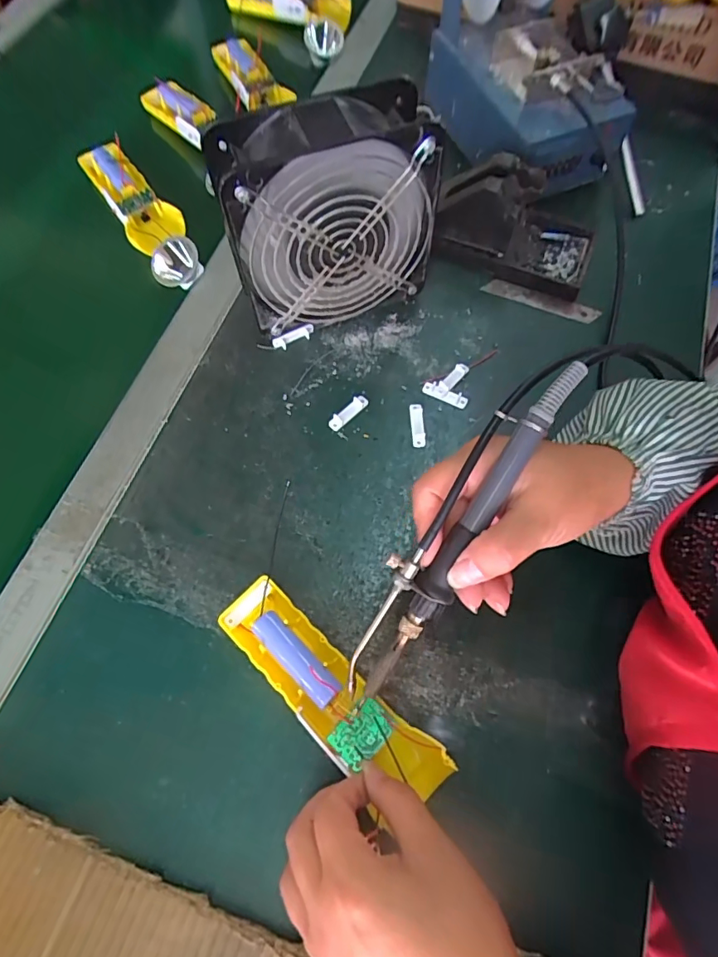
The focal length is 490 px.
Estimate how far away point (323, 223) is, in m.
0.34
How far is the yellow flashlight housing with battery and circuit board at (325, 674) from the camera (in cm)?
29.1
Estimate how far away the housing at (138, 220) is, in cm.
46.7
